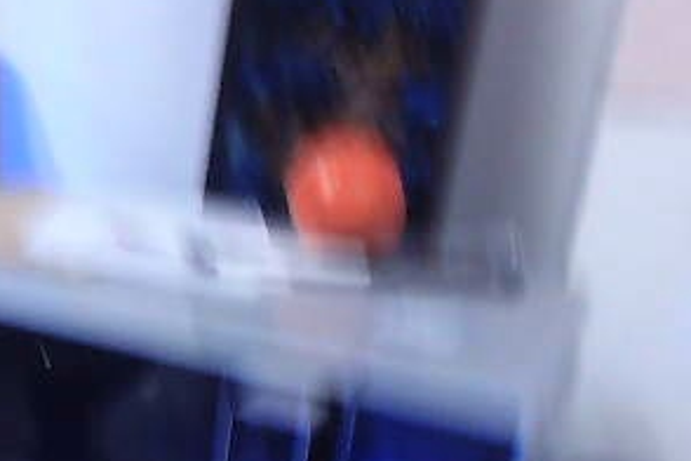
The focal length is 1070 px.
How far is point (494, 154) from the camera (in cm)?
103.0
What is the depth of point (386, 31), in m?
0.930
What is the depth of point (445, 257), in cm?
67.8
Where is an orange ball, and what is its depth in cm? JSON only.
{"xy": [344, 189], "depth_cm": 66.7}
